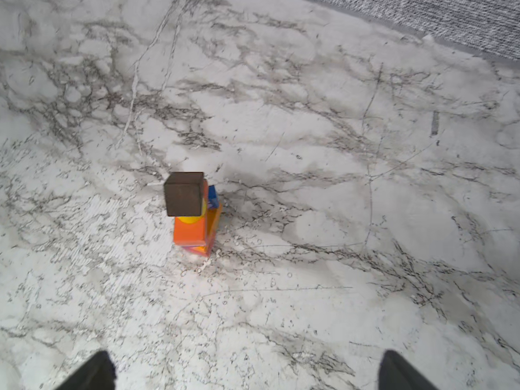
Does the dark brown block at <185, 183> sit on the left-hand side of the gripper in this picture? yes
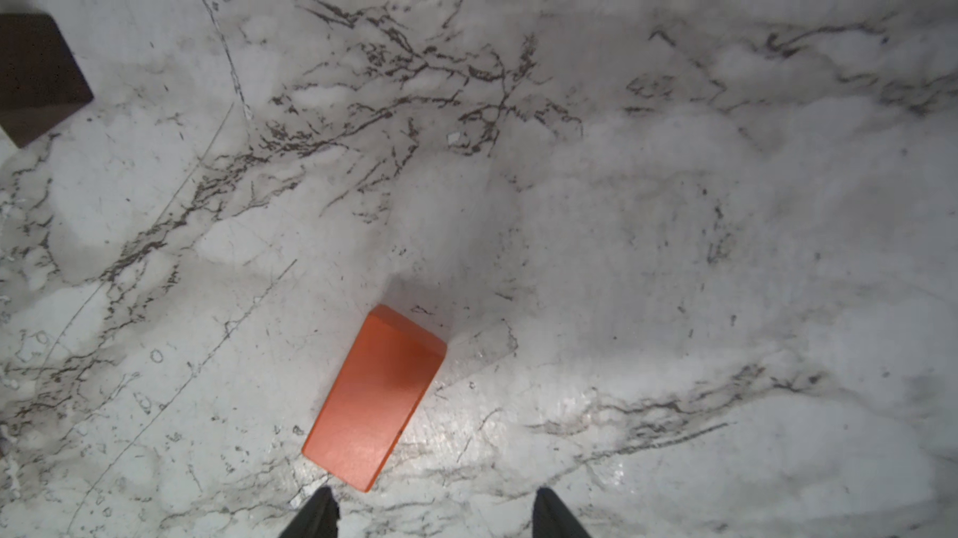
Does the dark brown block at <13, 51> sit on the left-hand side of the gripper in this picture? yes
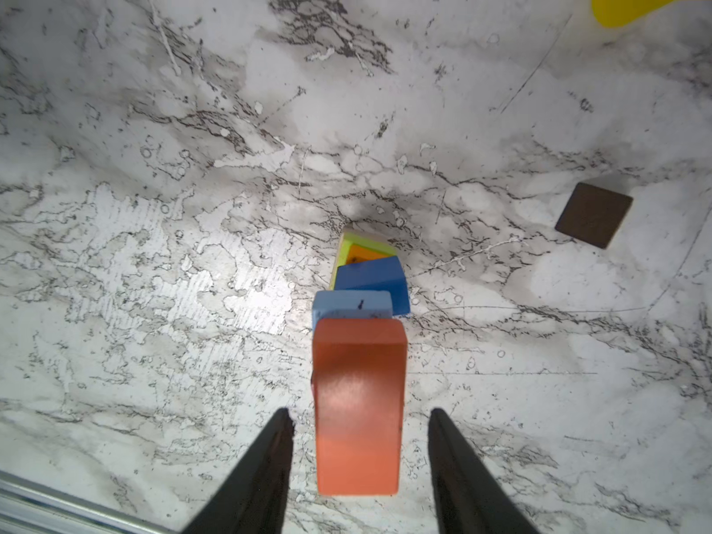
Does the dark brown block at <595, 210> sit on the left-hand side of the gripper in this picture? no
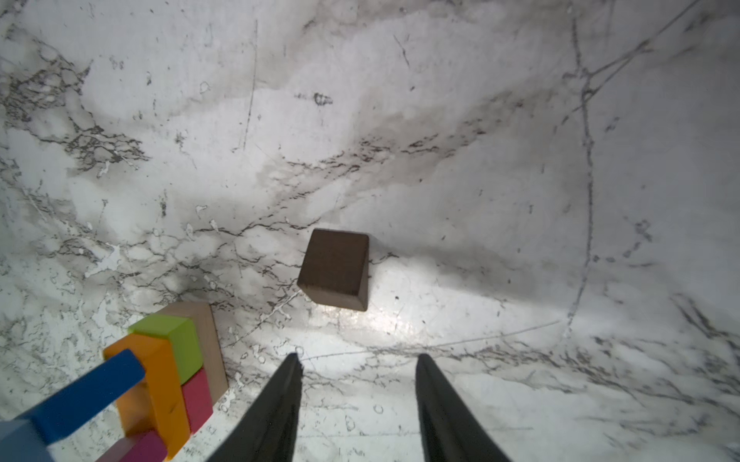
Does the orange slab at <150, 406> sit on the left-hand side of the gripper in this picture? yes
